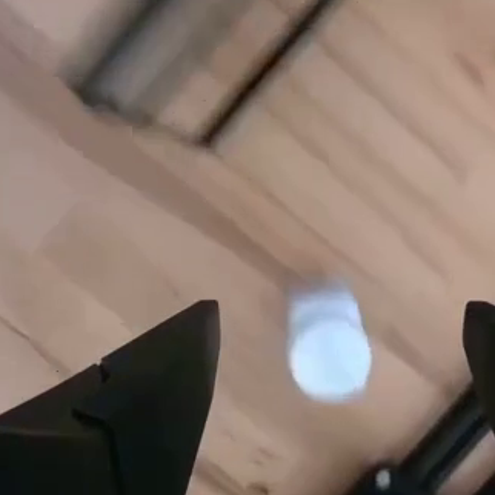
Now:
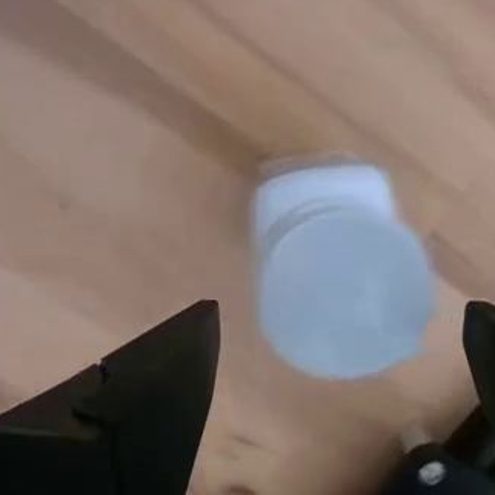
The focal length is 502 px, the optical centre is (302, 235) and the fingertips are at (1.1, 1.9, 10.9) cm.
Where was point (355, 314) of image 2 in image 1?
[340, 366]
